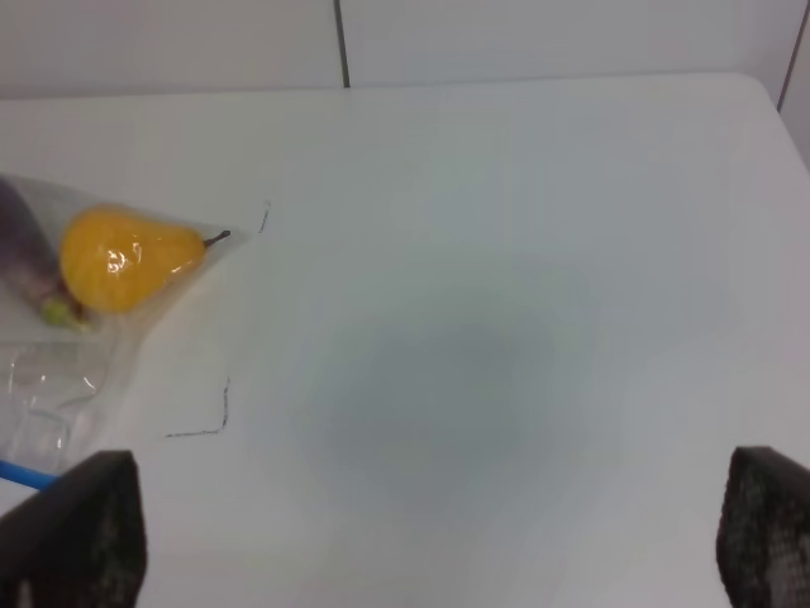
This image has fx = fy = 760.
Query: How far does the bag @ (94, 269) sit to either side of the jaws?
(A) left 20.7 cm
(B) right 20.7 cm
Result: A
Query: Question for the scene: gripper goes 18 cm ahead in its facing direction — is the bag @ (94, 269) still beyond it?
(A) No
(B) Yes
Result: B
